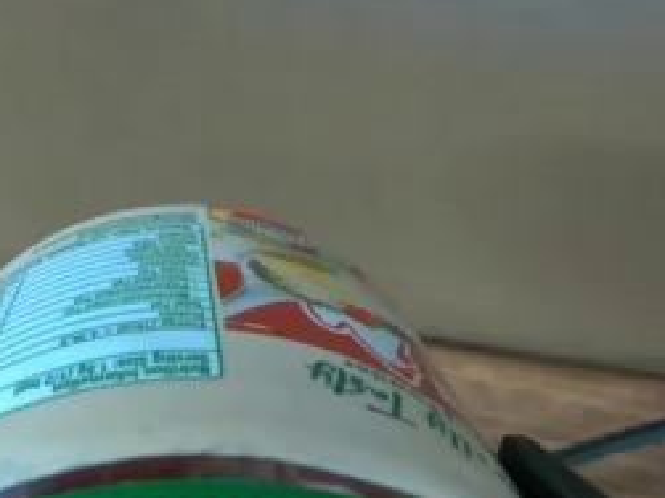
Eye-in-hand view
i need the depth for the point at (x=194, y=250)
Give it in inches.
Roughly 3.4 inches from the viewpoint.
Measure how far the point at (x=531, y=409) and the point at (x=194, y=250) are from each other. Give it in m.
Just about 0.214 metres.
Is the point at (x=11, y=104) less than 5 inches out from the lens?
no
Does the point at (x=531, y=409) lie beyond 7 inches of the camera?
yes
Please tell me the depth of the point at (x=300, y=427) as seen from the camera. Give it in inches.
Around 2.5 inches.
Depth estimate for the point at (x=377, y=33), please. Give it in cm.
I'd say 17.2 centimetres.
